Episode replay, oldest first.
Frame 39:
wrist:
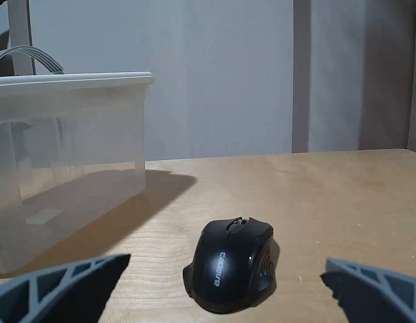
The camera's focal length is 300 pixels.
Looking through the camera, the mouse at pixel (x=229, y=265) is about 219 mm away.
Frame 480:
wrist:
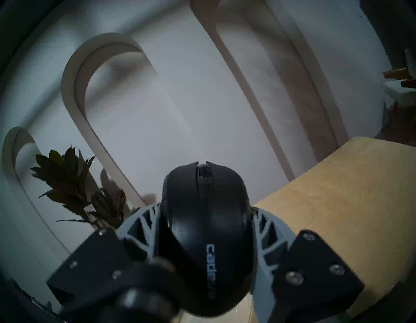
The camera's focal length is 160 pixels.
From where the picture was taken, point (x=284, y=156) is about 1610 mm away.
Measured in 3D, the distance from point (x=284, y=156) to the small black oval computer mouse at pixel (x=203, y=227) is 1738 mm.
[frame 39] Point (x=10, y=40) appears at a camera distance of 1315 mm.
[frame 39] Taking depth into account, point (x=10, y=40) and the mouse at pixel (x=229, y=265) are 1579 mm apart.
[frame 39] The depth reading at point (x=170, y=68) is 1566 mm.
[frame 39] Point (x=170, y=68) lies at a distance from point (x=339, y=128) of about 1017 mm.
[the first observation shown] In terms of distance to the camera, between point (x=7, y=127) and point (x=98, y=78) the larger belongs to point (x=98, y=78).
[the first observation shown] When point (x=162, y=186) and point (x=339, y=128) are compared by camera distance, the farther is point (x=339, y=128).
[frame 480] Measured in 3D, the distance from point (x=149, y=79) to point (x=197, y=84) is 487 mm.
